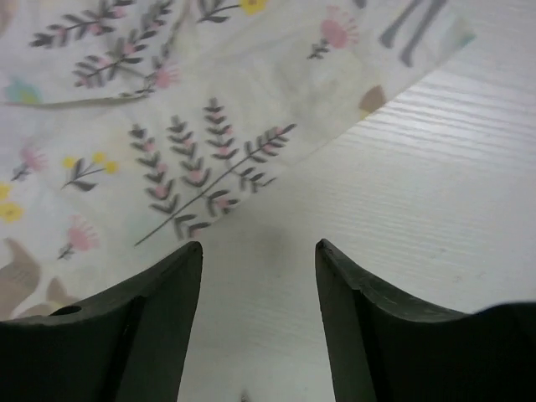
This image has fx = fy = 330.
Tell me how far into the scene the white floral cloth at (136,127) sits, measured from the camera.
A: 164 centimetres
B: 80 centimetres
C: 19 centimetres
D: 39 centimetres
C
